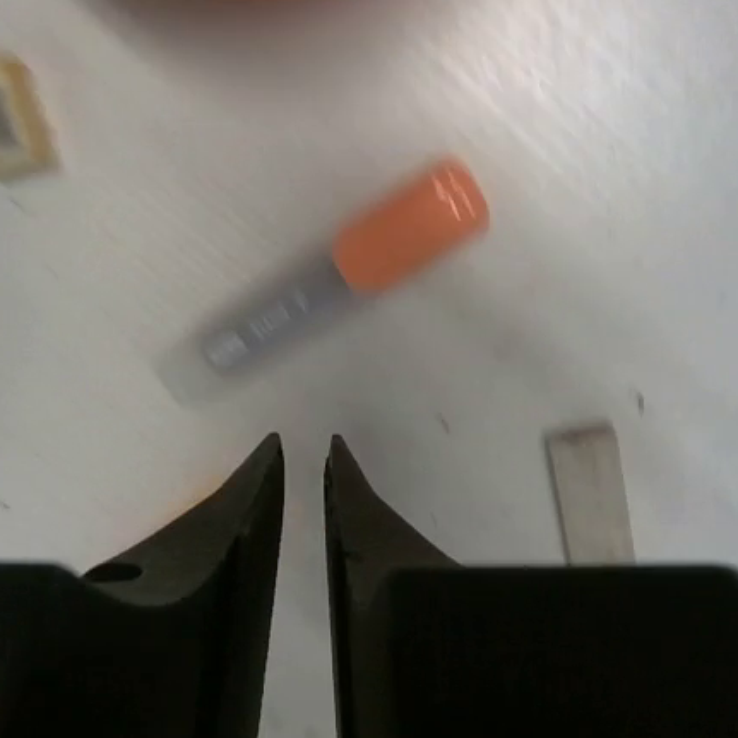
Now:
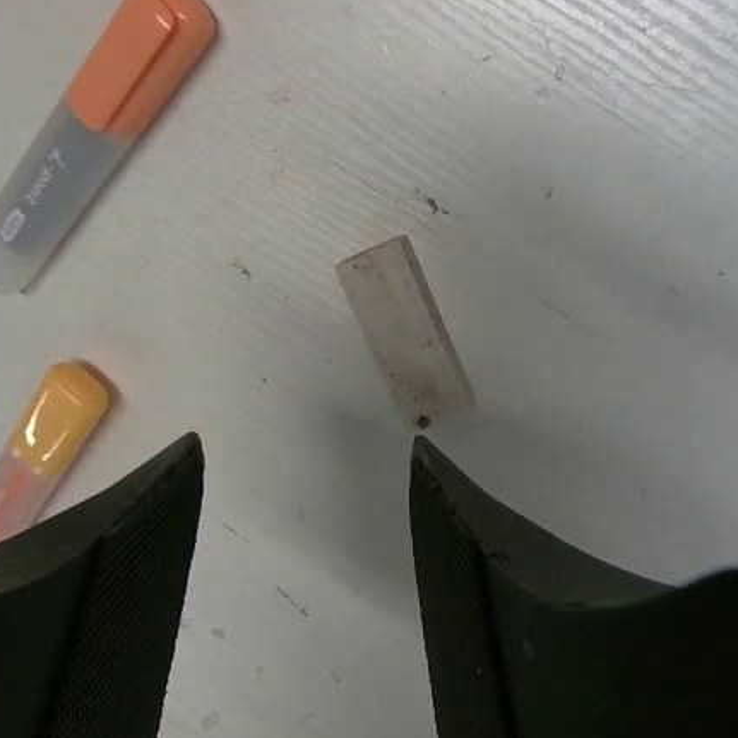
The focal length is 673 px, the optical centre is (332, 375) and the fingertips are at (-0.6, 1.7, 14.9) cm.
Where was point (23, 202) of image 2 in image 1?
[247, 334]
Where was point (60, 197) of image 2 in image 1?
[285, 333]
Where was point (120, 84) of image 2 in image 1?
[395, 258]
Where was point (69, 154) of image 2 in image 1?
[314, 304]
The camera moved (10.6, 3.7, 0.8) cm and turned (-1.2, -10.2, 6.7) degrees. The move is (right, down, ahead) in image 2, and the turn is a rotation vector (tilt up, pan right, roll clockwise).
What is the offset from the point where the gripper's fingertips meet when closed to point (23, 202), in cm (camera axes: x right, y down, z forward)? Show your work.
Same point in image 1: (247, 334)
Lens distortion: small
Corrected for the turn = (247, 334) rotated by (1.2, 10.2, -6.7) degrees = (362, 323)
Disparity in x = 362 - 23 = 339 px
Pixels from centre = 362 - 332 = 30 px
Depth = (focal length * move right - pixels from centre * move ahead) / disparity = (673 * 10.6 - 30 * 0.8) / 339 = (7133.8 - 24) / 339 = 7109.8 / 339 = 21.0 cm
Right of the camera ≈ -9.8 cm
Down from the camera ≈ -5.4 cm
From the fingertips = (right, down, depth) - fingertips = (-9.8, -5.4, 21.0) - (-0.6, 1.7, 14.9) = (-9.2, -7.1, 6.1) cm
Between the fingers? no
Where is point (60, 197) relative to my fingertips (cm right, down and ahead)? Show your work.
Same point in image 1: (285, 333)
Lens distortion: small
Corrected for the turn = (285, 333) rotated by (1.2, 10.2, -6.7) degrees = (399, 317)
Disparity in x = 399 - 60 = 339 px
Pixels from centre = 399 - 332 = 67 px
Depth = (focal length * move right - pixels from centre * move ahead) / disparity = (673 * 10.6 - 67 * 0.8) / 339 = (7133.8 - 53.6) / 339 = 7080.2 / 339 = 20.9 cm
Right of the camera = (x - centre x) * depth / focal length = (60 - 332) * 20.9 / 673 = -8.4 cm
Down from the camera = (y - centre y) * depth / focal length = (197 - 375) * 20.9 / 673 = -5.5 cm
From the fingertips = (right, down, depth) - fingertips = (-8.4, -5.5, 20.9) - (-0.6, 1.7, 14.9) = (-7.8, -7.2, 6.0) cm
Between the fingers? no
